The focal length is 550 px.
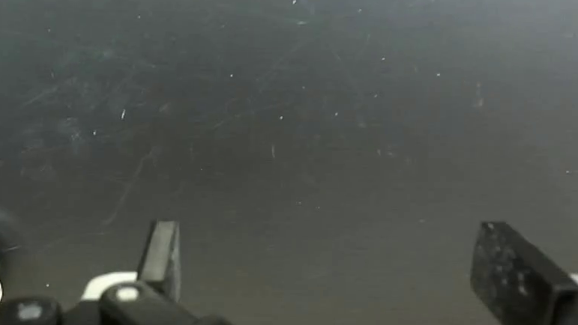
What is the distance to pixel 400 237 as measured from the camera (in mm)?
550

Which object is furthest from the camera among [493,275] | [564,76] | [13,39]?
[564,76]

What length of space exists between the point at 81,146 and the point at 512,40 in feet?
1.154

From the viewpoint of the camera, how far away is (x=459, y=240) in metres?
0.566

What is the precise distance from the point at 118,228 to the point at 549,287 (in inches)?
16.37

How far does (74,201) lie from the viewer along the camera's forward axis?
46.4 centimetres

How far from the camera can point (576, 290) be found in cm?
12.7

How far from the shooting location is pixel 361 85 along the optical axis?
0.451 m

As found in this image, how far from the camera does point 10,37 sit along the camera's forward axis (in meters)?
0.378

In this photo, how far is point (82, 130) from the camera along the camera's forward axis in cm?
42.9

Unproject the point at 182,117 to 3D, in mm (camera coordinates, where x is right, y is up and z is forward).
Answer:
(-86, 36, 438)

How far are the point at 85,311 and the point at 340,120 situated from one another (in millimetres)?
371

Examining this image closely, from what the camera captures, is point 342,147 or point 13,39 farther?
point 342,147

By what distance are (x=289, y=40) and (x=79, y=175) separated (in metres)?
0.207

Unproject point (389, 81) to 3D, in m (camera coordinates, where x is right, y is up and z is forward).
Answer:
(0.079, 0.065, 0.454)

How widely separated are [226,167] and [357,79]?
130 millimetres

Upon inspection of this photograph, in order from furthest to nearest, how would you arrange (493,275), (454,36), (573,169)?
(573,169), (454,36), (493,275)

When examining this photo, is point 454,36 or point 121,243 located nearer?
point 454,36

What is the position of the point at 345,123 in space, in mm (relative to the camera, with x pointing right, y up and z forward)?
(46, 33, 468)

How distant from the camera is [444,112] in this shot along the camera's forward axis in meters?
0.479

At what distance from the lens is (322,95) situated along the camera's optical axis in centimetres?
45.0

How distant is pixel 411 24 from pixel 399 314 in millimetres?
329

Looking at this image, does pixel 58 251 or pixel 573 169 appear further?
pixel 573 169
